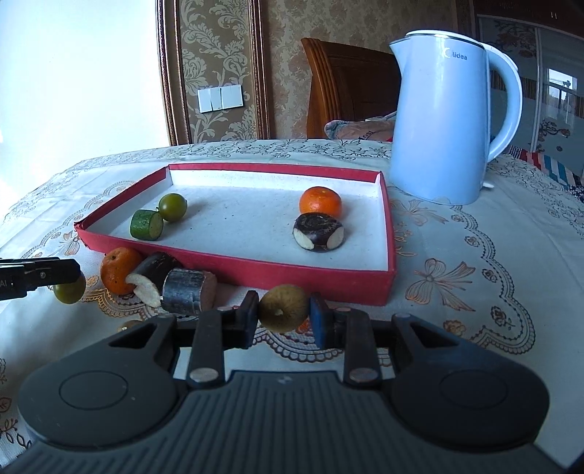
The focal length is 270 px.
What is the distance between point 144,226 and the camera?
255mm

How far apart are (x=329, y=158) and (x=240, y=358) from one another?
15.24 inches

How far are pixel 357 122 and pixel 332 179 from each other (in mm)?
933

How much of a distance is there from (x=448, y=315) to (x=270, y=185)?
10.58 inches

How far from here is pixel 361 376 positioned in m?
0.06

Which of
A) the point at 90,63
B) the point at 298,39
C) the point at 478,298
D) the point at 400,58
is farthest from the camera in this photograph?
the point at 298,39

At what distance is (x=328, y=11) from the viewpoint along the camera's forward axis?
102.4 cm

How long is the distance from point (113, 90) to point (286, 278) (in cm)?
97.2

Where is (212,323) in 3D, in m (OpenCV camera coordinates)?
(-0.023, 0.031, 0.084)

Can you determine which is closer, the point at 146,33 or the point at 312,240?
the point at 312,240

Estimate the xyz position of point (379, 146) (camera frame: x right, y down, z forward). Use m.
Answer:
(0.209, -0.183, 0.550)

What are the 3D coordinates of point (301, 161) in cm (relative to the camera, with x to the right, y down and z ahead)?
(3.0, -11.9, 46.0)

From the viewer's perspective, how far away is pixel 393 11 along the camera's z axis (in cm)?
121.8

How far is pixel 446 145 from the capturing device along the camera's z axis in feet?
0.95

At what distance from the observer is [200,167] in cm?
38.1

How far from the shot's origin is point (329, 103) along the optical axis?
1096 millimetres

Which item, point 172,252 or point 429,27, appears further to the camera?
point 429,27

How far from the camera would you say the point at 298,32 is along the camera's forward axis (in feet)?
3.29

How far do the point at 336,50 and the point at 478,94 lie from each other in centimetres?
108.8

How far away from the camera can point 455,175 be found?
30.1cm

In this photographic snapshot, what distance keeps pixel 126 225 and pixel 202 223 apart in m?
0.11

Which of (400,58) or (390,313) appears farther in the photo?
(400,58)

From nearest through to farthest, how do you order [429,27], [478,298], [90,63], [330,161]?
[478,298], [330,161], [90,63], [429,27]
